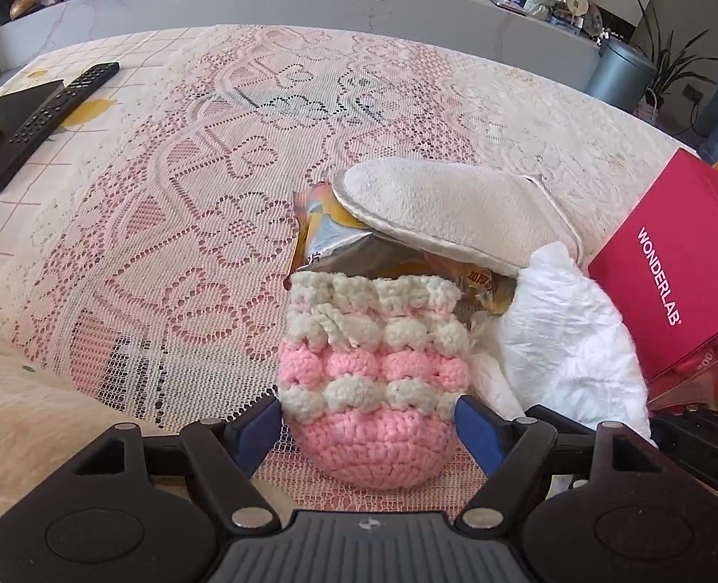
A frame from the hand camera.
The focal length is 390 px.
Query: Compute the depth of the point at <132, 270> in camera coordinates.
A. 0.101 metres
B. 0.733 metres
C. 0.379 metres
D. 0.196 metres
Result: D
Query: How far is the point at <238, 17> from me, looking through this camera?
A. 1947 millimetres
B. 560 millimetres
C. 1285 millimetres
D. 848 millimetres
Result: C
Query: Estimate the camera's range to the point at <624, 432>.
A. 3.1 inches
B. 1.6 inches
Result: A
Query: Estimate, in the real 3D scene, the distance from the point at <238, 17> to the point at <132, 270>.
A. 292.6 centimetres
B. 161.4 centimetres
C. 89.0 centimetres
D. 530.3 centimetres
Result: B
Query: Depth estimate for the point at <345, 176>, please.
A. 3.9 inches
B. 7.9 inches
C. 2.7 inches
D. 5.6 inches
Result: B
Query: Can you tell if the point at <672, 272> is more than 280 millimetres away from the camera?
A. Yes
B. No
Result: B
